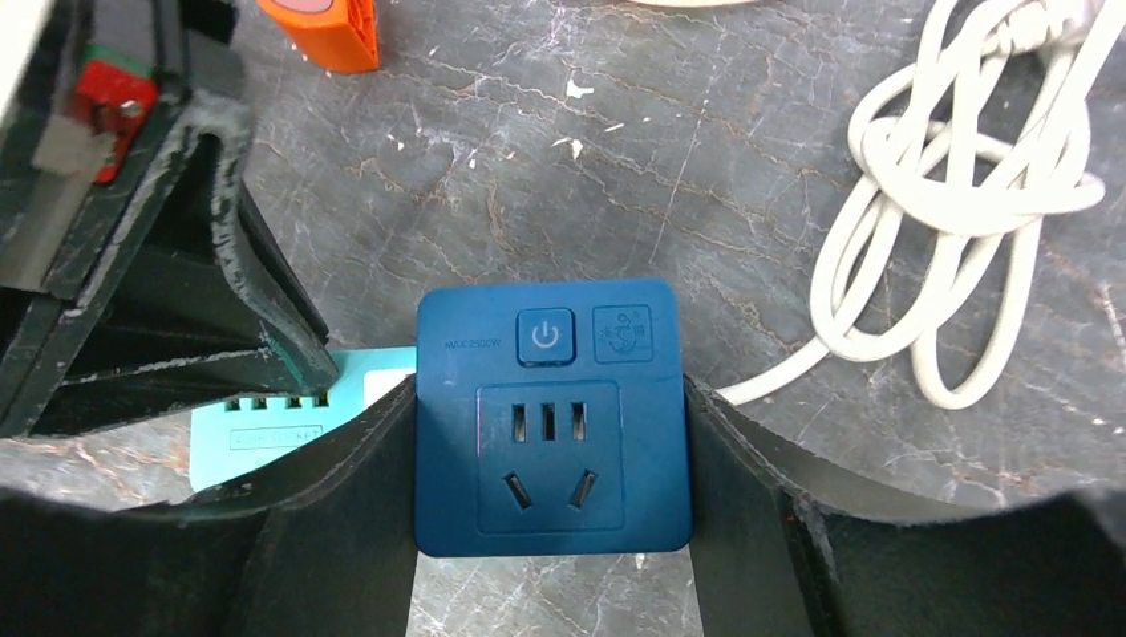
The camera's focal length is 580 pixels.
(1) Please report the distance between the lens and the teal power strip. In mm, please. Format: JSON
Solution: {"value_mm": 190}
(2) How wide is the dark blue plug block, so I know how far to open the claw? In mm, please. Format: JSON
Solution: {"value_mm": 56}
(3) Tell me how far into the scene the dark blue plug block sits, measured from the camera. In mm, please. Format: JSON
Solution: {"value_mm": 121}
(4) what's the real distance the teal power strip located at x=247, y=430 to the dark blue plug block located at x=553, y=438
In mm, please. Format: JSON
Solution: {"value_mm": 124}
